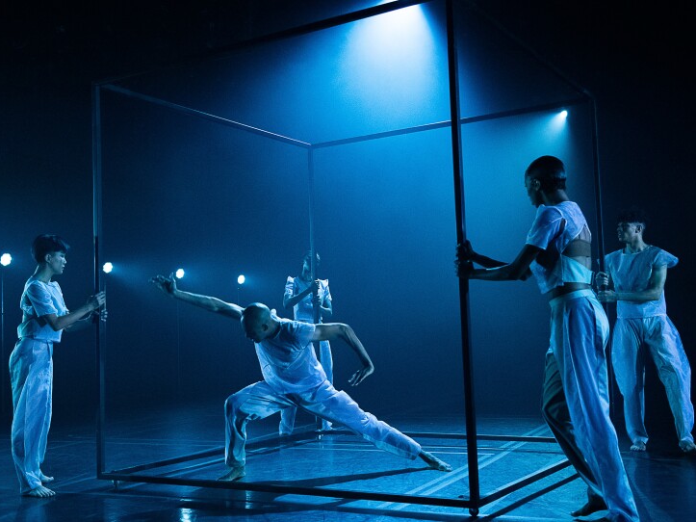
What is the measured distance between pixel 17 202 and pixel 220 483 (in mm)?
7222

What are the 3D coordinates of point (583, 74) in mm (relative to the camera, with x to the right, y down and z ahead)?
(2518, -1990, 8120)

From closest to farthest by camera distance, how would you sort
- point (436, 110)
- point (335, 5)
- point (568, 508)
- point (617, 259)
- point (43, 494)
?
point (568, 508), point (43, 494), point (617, 259), point (335, 5), point (436, 110)

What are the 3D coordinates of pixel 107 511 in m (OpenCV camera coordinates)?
(-1.35, 1.41, 4.23)

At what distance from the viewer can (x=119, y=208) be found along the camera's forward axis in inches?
430

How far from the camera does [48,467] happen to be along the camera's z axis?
594cm

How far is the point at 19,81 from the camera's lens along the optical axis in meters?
8.30

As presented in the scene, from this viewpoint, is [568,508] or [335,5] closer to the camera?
[568,508]

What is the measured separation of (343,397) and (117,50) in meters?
4.58

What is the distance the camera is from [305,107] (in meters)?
9.34

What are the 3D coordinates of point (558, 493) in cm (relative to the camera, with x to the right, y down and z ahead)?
(119, 132, 430)

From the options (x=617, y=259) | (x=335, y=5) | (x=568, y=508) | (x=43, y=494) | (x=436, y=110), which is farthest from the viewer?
(x=436, y=110)

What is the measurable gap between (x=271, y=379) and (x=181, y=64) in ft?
6.99

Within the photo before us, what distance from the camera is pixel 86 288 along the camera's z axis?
35.8ft

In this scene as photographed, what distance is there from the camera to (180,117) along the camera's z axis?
10.3m

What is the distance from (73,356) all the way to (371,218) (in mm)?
4701

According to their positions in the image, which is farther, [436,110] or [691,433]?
[436,110]

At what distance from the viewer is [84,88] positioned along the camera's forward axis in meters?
8.85

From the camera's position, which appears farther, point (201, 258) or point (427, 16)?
point (201, 258)

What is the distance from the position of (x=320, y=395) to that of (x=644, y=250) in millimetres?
2775

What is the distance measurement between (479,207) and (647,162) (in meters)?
2.33

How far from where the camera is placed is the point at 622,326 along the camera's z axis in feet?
19.4

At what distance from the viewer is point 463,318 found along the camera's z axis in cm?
375
